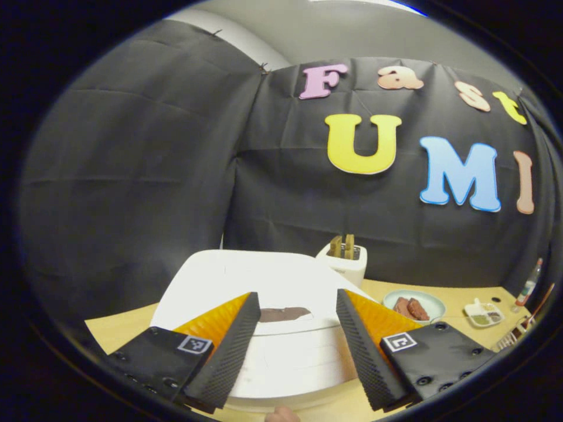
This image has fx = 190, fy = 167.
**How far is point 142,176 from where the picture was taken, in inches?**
Point 142,176 has a depth from the camera of 24.2in.

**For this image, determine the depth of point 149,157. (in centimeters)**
Measured from the camera, point 149,157 is 62.0cm away.

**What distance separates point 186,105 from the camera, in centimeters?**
In this image, the depth of point 186,105 is roughly 67.7cm.

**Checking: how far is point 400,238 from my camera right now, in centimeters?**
The z-distance from the camera to point 400,238 is 62.5cm.

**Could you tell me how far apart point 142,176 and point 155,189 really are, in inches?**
distance from point 142,176 to point 155,189 is roughly 3.6in

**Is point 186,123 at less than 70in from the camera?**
yes

